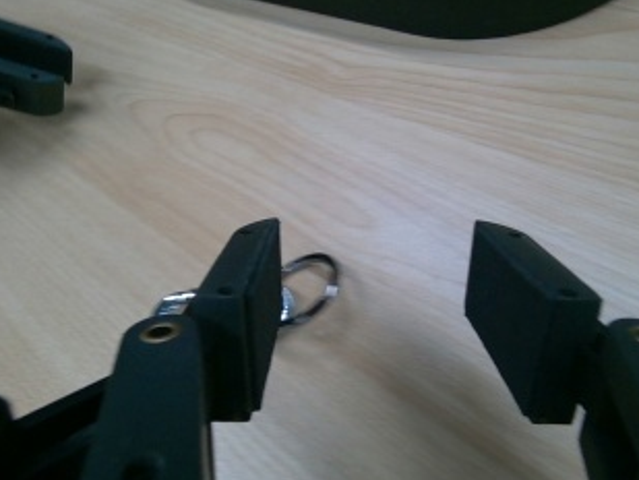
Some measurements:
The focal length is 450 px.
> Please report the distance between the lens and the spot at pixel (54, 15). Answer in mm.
The camera is 318 millimetres from the spot at pixel (54, 15).
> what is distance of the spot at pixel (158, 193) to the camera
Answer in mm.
193 millimetres, roughly.
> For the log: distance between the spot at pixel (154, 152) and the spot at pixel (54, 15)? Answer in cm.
Roughly 19.3 centimetres in a straight line.
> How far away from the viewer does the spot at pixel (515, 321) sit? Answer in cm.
The spot at pixel (515, 321) sits about 7.8 centimetres away.
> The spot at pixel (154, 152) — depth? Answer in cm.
The spot at pixel (154, 152) sits about 20.8 centimetres away.
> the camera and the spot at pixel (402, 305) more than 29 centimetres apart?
No.
